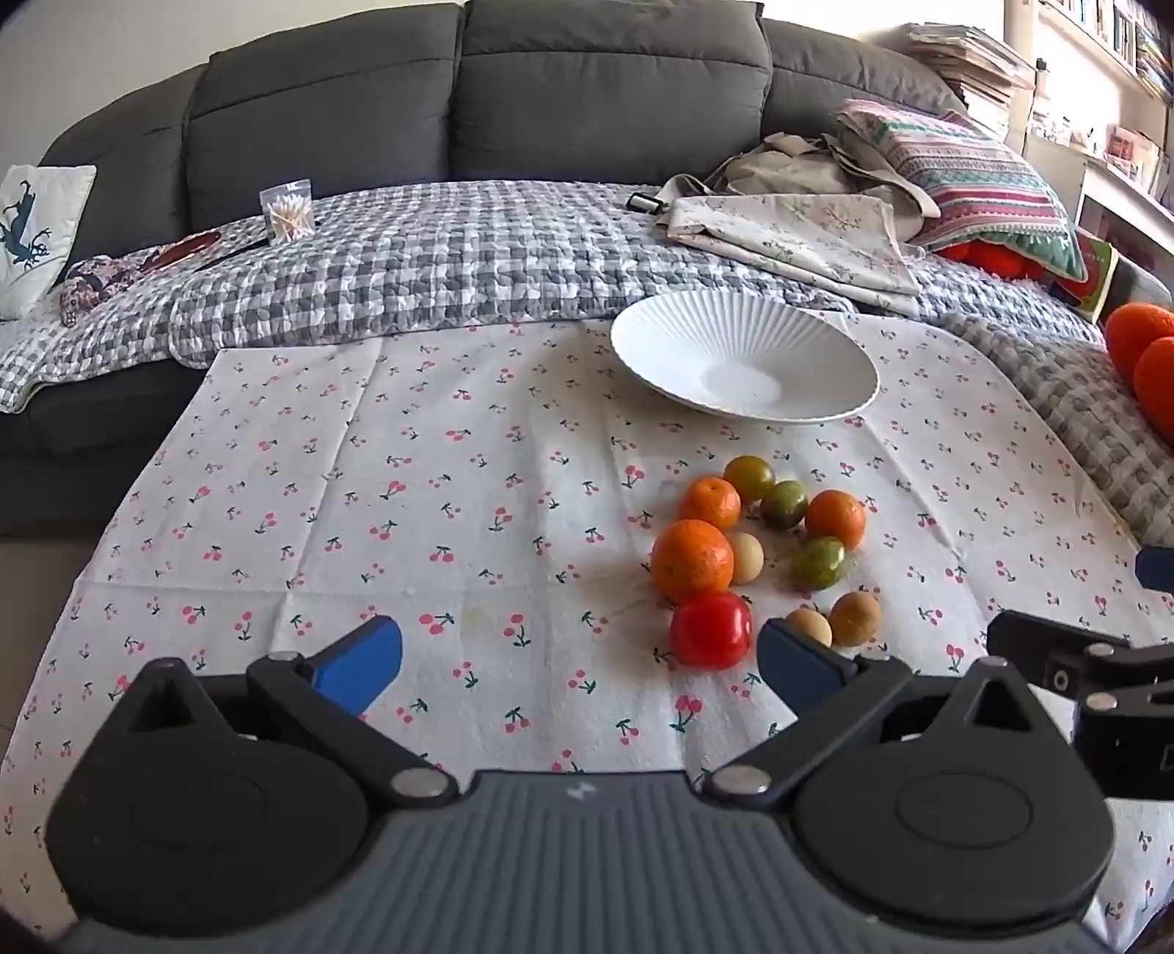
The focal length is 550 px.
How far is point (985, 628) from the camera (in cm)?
24.9
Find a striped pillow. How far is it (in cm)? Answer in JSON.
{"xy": [988, 194], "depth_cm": 53.4}
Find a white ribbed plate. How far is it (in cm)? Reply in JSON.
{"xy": [723, 352], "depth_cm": 45.5}
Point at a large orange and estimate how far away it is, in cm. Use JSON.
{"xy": [690, 561], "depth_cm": 25.4}
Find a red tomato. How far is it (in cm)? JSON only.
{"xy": [711, 630], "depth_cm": 23.2}
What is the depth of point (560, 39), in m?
0.756
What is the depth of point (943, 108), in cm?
77.7
